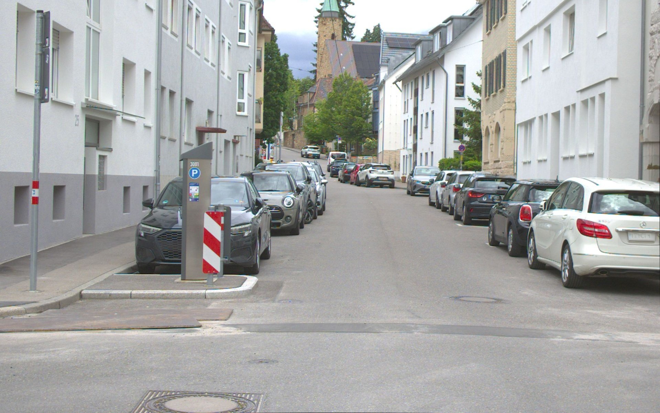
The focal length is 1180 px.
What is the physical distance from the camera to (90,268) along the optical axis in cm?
1651

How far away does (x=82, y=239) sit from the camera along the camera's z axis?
2075 centimetres

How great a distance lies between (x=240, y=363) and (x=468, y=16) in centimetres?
7064

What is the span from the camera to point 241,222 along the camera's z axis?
47.7ft

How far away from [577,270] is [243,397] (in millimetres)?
9697

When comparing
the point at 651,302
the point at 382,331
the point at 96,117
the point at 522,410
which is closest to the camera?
the point at 522,410

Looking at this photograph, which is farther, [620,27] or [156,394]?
[620,27]

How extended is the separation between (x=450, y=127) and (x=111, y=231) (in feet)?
184

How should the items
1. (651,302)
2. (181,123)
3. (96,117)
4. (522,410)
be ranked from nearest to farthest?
(522,410) < (651,302) < (96,117) < (181,123)

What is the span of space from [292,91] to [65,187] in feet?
185

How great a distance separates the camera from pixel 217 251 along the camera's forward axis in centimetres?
1436

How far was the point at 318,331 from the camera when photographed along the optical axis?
1113 cm

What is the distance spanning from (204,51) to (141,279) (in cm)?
2151

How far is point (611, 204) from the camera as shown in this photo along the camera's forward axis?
53.4 feet

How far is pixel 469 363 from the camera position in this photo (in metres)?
9.45

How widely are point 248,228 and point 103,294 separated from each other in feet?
10.9

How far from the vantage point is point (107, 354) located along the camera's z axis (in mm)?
9482

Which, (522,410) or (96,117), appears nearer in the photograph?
(522,410)

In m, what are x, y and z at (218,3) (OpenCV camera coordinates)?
(-3.63, -6.52, 39.03)

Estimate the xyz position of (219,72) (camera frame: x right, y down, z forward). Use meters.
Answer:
(-3.66, -4.35, 39.73)

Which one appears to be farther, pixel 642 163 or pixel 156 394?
pixel 642 163

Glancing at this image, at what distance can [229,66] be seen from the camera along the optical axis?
4240 cm

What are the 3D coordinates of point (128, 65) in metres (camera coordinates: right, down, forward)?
(-4.10, -2.79, 24.25)
